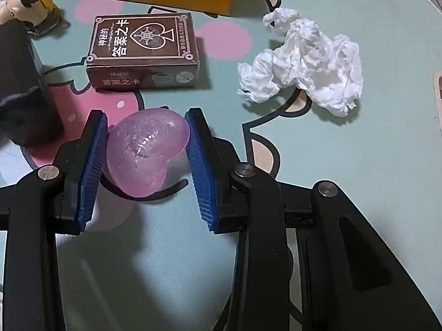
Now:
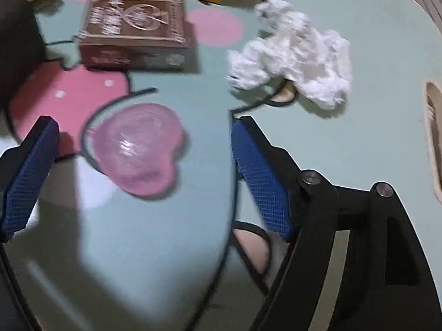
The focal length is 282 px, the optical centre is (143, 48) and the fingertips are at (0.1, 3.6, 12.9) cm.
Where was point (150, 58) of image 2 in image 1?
[160, 77]
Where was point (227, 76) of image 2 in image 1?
[238, 91]
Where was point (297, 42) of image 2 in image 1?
[307, 50]
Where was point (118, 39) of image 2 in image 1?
[126, 60]
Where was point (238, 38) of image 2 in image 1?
[247, 49]
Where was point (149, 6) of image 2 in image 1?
[155, 24]
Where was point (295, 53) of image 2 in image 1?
[305, 62]
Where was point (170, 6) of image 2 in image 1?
[177, 23]
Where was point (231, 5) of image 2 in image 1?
[239, 15]
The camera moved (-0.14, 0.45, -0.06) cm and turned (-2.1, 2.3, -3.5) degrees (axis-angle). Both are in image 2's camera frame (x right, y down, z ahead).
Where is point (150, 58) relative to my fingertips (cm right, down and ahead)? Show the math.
In image 1: (160, 77)
Lens distortion: small
Without the rotation = (160, 77) rotated by (2.1, -2.3, 3.5) degrees = (147, 67)
Shift in y = 67 − 58 = 9 px, too small to triangulate
Estimated depth ≈ 14.0 cm
Right of the camera = (x − centre x) × depth ÷ focal length = (150 − 143) × 14.0 ÷ 282 = 0.3 cm
Down from the camera = (y − centre y) × depth ÷ focal length = (58 − 48) × 14.0 ÷ 282 = 0.5 cm
From the fingertips = (right, down, depth) − fingertips = (0.3, 0.5, 14.0) − (0.1, 3.6, 12.9) = (0.2, -3.1, 1.1) cm
Would the fingertips close on that exact spot? no
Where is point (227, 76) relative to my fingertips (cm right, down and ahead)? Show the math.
In image 1: (238, 91)
Lens distortion: small
Without the rotation = (238, 91) rotated by (2.1, -2.3, 3.5) degrees = (223, 85)
Shift in y = 85 − 76 = 9 px, too small to triangulate
Estimated depth ≈ 13.3 cm
Right of the camera ≈ 4.1 cm
Down from the camera ≈ 1.4 cm
From the fingertips = (right, down, depth) − fingertips = (4.1, 1.4, 13.3) − (0.1, 3.6, 12.9) = (4.0, -2.2, 0.4) cm
Would the fingertips close on that exact spot? no
